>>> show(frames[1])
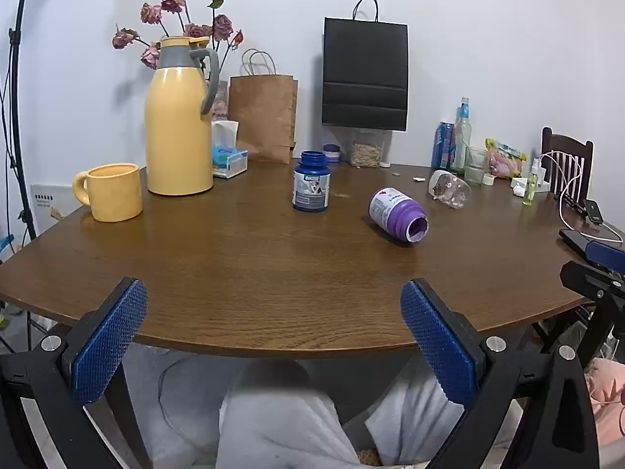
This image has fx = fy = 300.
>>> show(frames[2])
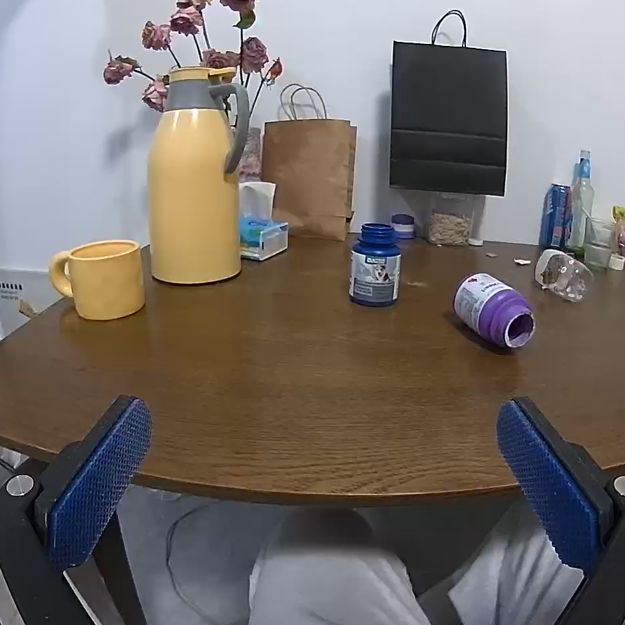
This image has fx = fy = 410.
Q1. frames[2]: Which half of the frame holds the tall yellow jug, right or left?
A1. Left.

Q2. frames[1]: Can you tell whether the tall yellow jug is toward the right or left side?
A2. Left.

